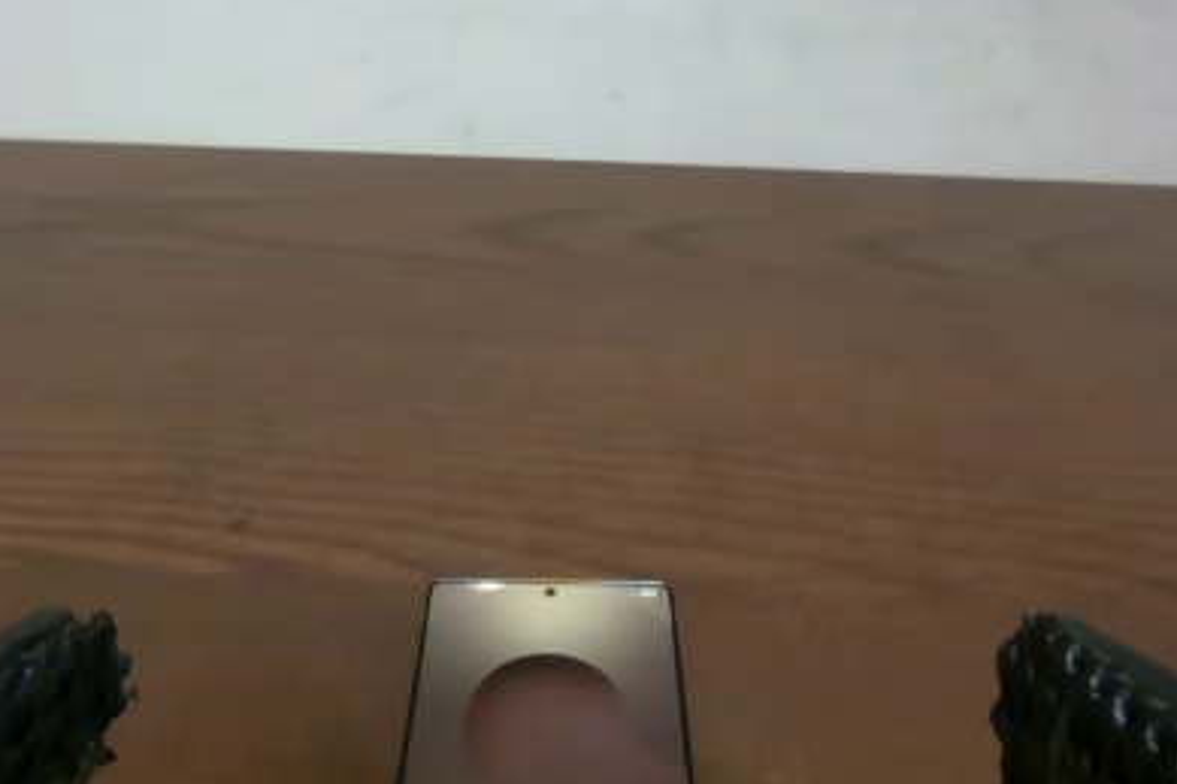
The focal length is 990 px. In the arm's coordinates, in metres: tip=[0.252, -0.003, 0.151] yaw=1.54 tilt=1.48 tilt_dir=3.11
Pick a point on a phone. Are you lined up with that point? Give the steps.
Phone: pixel (543, 767)
Where the gripper would land, going straight down: below the image
Gap right in the image ~ 0.002 m
Gap up in the image ~ 0.100 m
Image right, in the arm's axes = (cos(yaw), sin(yaw)) = (cos(1.54), sin(1.54)) = (0.031, 1.000)
Image up, in the arm's axes = (-sin(yaw), cos(yaw)) = (-1.000, 0.031)
Move = gap right * image right + gap up * image up = 0.002 * (0.031, 1.000) + 0.100 * (-1.000, 0.031) = (-0.100, 0.005) m
Goal = tip + move = (0.252, -0.003) + (-0.100, 0.005) = (0.152, 0.002) m
Distance to move = sqrt((-0.100)**2 + 0.005**2) = 0.100 m
Lined up (within 0.02 m)? 0.100 >= 0.02, so no
